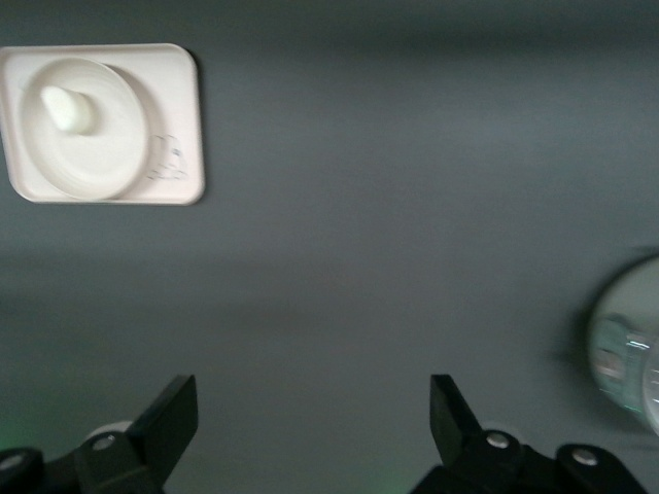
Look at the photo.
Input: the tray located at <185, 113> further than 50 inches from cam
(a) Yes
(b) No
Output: b
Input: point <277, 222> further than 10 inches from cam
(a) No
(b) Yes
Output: b
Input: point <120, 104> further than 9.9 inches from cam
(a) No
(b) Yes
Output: b
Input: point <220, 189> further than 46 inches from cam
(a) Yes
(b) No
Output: b
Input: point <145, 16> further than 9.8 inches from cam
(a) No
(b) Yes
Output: b
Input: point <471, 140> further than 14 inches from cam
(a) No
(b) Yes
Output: b
